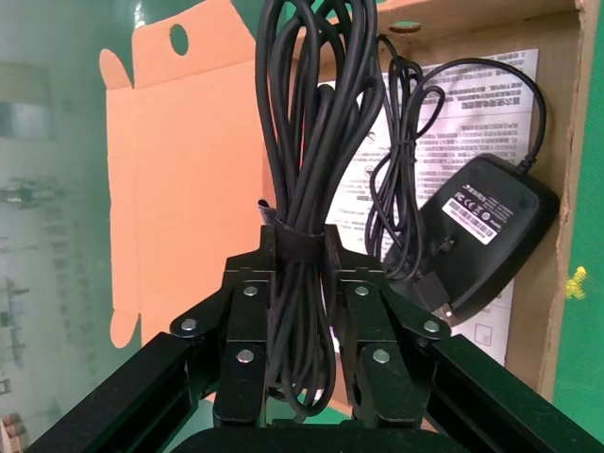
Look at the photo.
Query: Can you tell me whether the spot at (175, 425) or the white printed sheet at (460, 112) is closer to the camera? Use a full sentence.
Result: In the depth comparison of the spot at (175, 425) and the white printed sheet at (460, 112), the closer one is the spot at (175, 425).
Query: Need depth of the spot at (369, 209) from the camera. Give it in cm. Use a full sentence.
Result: The spot at (369, 209) appears at a camera distance of 28.4 centimeters.
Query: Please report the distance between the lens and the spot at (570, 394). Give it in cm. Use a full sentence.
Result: The depth of the spot at (570, 394) is 22.3 centimeters.
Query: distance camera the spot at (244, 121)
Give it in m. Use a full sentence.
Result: In camera coordinates, the spot at (244, 121) has a depth of 0.324 meters.
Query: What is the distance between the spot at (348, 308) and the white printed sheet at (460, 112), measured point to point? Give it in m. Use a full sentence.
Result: The estimated distance from the white printed sheet at (460, 112) to the spot at (348, 308) is 0.177 meters.
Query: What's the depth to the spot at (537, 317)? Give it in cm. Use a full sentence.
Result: The distance from the camera to the spot at (537, 317) is 22.7 centimeters.
